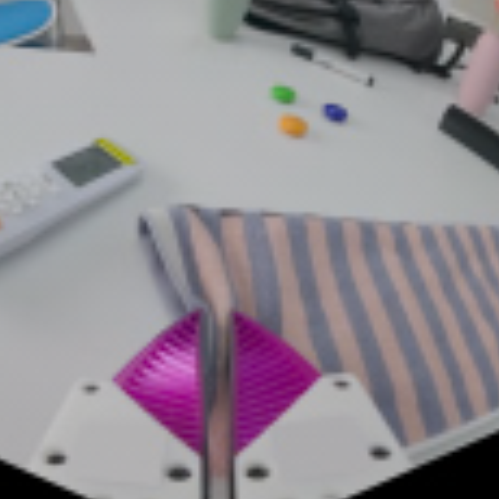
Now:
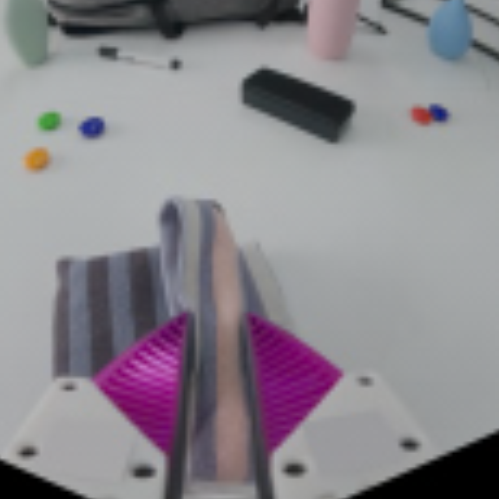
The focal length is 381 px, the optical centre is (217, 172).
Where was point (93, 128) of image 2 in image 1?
[333, 112]
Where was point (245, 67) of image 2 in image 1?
[422, 101]
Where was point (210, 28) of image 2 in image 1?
[375, 59]
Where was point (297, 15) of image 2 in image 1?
[438, 69]
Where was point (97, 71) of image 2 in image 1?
[296, 65]
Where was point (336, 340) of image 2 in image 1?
out of view
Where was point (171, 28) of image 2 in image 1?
[355, 49]
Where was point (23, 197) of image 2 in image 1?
[292, 158]
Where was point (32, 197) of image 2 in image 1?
[302, 160]
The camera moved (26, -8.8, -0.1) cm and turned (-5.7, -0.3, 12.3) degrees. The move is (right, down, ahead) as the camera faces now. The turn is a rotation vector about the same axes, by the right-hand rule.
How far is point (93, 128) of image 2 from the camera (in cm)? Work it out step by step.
Same point in image 1: (333, 112)
Lens distortion: too large to triangulate
Depth: about 41.2 cm
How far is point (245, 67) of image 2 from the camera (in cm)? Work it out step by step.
Same point in image 1: (422, 101)
Lens distortion: too large to triangulate
Depth: about 53.2 cm
